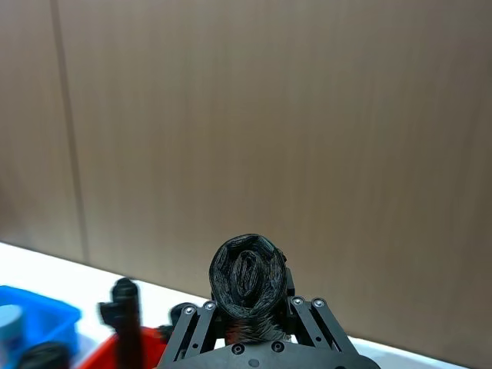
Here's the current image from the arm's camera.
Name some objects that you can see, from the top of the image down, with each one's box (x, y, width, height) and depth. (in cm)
1. blue plastic bin: [0, 286, 81, 83]; 47.8 cm
2. red plastic bin: [79, 327, 87, 42]; 39.8 cm

